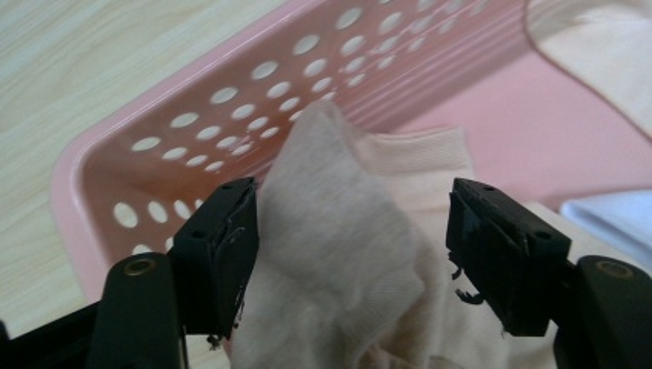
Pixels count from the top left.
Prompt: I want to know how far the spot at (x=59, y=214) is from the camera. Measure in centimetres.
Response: 9.5

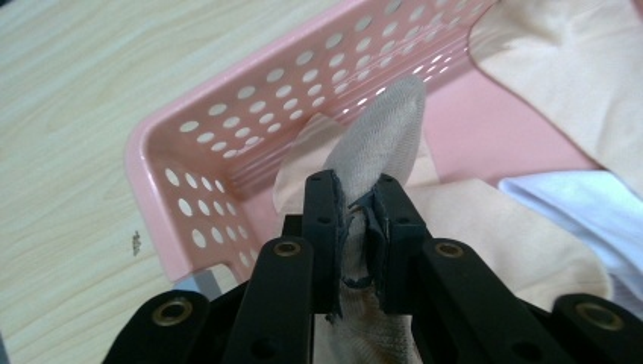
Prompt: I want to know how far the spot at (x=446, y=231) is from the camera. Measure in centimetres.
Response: 17.7

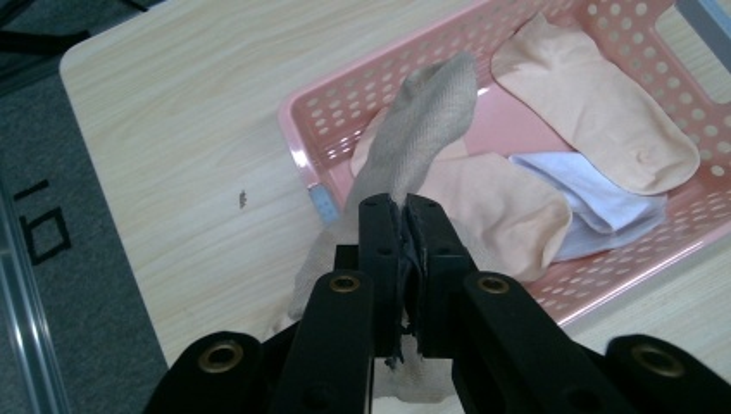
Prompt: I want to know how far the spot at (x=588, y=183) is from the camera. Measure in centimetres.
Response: 29.8

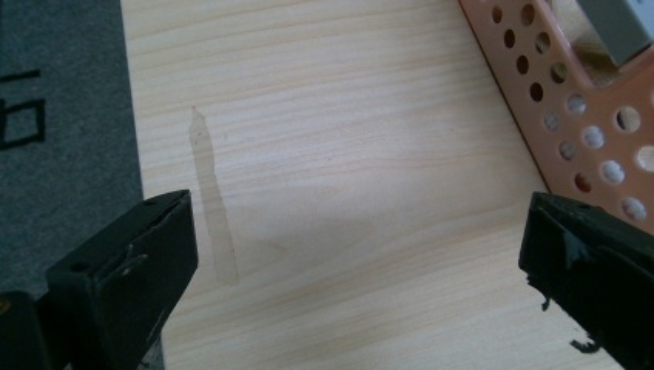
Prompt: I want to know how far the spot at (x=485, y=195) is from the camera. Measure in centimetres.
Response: 16.4

